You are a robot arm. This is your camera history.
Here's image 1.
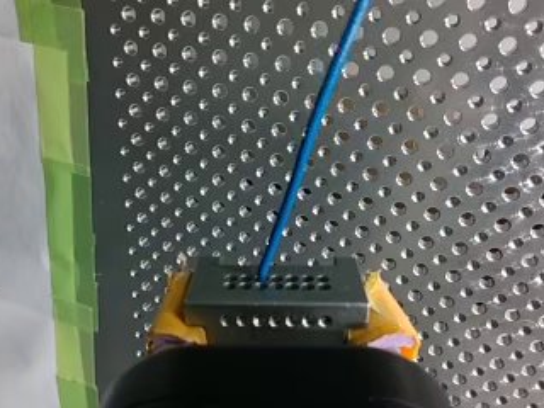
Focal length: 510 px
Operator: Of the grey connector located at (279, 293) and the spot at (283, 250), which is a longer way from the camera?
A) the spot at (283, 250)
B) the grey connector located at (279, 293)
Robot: A
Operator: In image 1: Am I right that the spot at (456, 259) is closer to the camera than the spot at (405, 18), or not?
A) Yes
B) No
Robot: B
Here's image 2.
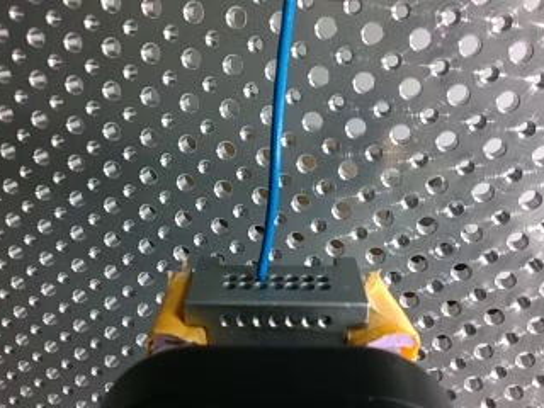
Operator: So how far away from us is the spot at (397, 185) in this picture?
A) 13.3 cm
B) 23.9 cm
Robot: B
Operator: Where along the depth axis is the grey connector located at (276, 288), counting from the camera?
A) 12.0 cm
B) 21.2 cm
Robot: A
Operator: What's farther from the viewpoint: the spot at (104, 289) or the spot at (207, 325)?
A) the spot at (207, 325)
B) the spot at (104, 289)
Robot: B
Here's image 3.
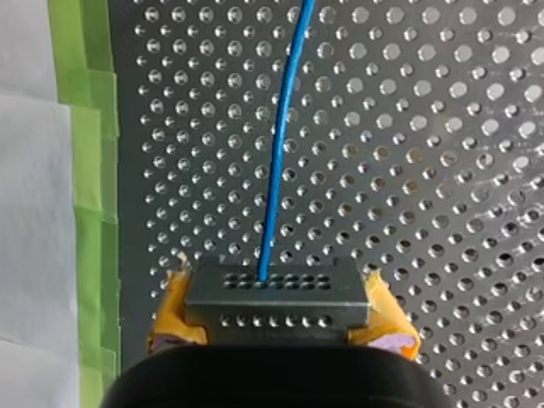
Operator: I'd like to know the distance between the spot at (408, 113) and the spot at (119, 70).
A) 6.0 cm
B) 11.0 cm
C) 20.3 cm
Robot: C
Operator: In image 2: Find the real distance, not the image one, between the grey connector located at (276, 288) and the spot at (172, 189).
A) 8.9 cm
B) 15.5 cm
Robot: B
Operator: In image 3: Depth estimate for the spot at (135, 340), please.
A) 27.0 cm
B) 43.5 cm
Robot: B
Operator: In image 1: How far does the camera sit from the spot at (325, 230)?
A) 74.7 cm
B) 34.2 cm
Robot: B
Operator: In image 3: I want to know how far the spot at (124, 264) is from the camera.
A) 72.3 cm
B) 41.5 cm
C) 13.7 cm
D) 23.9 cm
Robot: B
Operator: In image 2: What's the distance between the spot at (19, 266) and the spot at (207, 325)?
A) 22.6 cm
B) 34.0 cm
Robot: A
